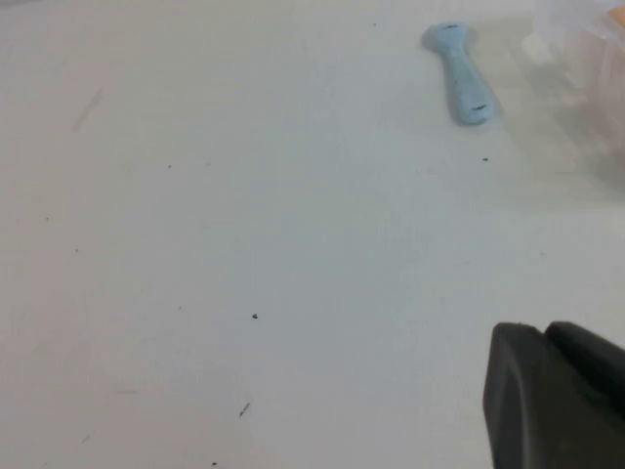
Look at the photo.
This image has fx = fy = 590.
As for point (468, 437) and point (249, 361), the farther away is point (249, 361).
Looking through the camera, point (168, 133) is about 45.4 cm away.
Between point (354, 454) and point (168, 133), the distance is 30.0 cm.
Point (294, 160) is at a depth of 40.2 cm.
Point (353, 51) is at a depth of 50.8 cm.
